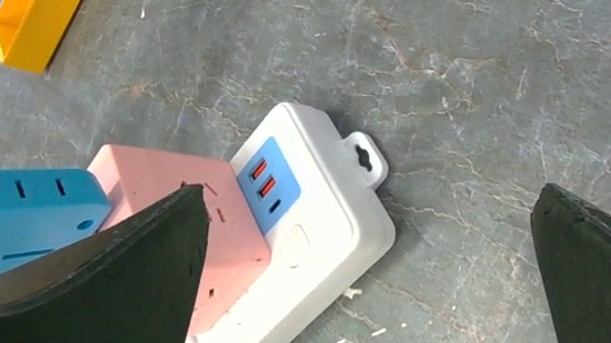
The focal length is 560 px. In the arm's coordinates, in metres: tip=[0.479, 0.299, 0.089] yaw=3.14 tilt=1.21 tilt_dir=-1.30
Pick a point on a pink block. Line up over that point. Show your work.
Pink block: at (142, 174)
Going straight down, the gripper lands at: (493, 216)
Offset right in the picture ~ -0.112 m
Offset up in the picture ~ 0.017 m
Picture right, in the arm's axes = (cos(yaw), sin(yaw)) = (cos(3.14), sin(3.14)) = (-1.000, 0.002)
Picture up, in the arm's axes = (-sin(yaw), cos(yaw)) = (-0.002, -1.000)
Move = offset right * picture right + offset up * picture up = -0.112 * (-1.000, 0.002) + 0.017 * (-0.002, -1.000) = (0.112, -0.017) m
New position = tip + move = (0.479, 0.299) + (0.112, -0.017) = (0.591, 0.282) m
Distance to move = sqrt(0.112**2 + (-0.017)**2) = 0.113 m
Lined up before the move (within 0.02 m)? 0.113 >= 0.02, so no
